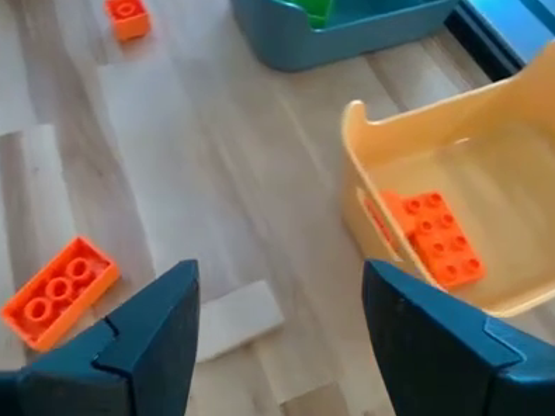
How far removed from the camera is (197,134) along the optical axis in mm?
353

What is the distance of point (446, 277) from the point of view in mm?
288

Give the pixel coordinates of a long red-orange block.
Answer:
(56,291)

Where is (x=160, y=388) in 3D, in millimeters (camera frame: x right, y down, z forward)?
(-19, 29, 73)

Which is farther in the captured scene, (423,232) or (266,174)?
(266,174)

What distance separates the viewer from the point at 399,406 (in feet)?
0.292

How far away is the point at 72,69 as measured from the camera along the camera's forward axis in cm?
36.9

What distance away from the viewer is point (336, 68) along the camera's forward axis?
1.304 ft

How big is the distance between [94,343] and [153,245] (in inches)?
9.75

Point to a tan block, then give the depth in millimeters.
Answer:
(233, 318), 273 millimeters

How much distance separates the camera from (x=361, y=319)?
0.973 ft

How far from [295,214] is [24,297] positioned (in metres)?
0.184

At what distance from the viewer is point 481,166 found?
357mm

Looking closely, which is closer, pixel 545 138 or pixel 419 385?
pixel 419 385

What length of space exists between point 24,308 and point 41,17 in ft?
0.906

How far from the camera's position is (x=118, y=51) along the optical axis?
0.383 metres

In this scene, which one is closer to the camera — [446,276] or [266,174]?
[446,276]

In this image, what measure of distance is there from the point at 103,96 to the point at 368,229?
23.6 centimetres

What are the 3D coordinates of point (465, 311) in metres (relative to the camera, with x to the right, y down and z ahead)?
(0.032, 0.017, 0.079)
